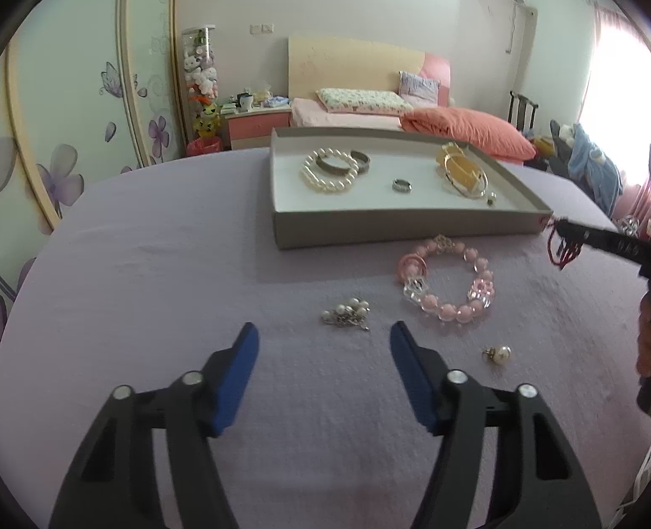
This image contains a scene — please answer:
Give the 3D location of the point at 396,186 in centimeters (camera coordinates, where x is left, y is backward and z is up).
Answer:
(-7.9, -27.1, 8.7)

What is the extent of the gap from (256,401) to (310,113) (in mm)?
1725

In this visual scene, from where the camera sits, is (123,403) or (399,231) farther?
(399,231)

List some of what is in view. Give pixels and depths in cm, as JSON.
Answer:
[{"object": "purple cloth", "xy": [158, 283], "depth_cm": 16.9}]

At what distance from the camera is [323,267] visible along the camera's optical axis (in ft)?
0.62

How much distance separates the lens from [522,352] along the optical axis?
141 millimetres

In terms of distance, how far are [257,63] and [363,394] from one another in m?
2.21

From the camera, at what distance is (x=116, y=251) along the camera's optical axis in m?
0.19

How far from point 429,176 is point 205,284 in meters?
0.29

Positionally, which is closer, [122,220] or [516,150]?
[122,220]

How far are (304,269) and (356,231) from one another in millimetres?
49

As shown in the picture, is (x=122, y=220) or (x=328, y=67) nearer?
(x=122, y=220)

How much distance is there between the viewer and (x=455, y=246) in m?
0.20

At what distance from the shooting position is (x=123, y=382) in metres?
0.11

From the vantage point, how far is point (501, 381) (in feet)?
0.42

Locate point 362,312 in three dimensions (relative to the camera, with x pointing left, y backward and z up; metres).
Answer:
(-0.023, -0.159, -0.030)

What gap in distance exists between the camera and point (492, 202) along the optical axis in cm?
27.1

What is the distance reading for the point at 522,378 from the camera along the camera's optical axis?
0.13 meters
